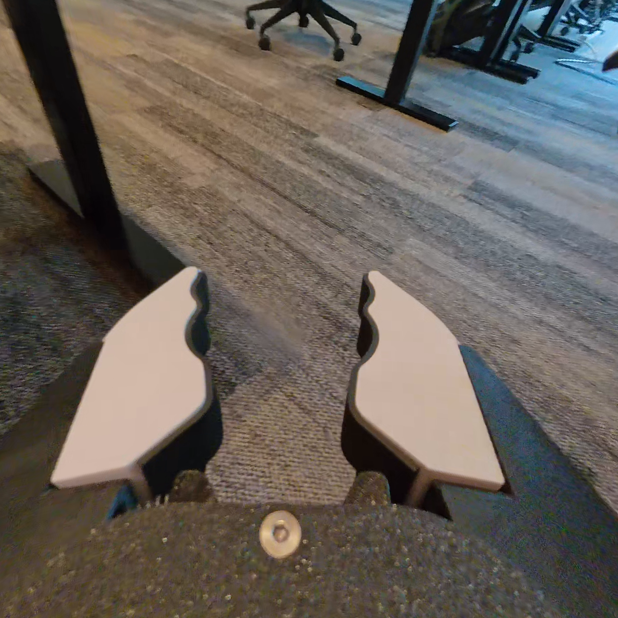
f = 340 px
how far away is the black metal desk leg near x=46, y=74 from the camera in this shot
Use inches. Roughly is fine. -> 19in
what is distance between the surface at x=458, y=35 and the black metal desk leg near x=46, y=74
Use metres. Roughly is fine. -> 2.42m
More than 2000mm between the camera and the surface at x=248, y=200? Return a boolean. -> false
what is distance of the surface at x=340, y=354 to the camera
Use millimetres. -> 638mm
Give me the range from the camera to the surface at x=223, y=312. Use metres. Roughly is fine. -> 0.65m
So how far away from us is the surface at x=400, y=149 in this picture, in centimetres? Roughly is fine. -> 122cm
